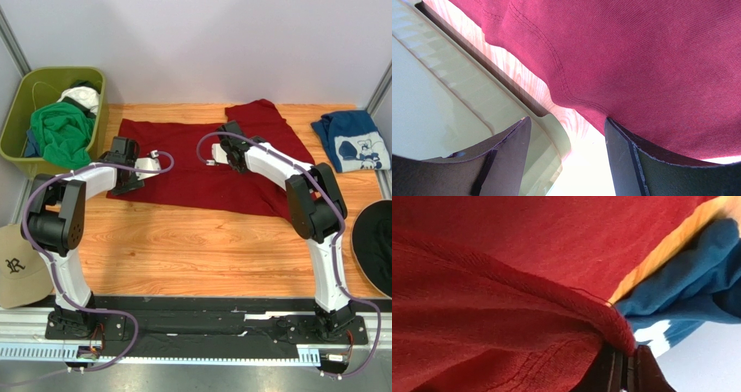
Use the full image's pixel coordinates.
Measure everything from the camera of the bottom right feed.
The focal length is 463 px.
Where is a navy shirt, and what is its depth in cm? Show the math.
Position in the image: (696, 282)
Edges: (669, 260), (722, 323)
Size in the image = √((722 - 669)² + (323 - 260)²) = 82 px
Actual size ≈ 7.0 cm
Depth = focal length × actual size / size in the image = 463 × 7.0 / 82 = 39.5 cm
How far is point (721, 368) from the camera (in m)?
0.583
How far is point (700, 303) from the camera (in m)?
0.393
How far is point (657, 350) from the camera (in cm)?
52.0
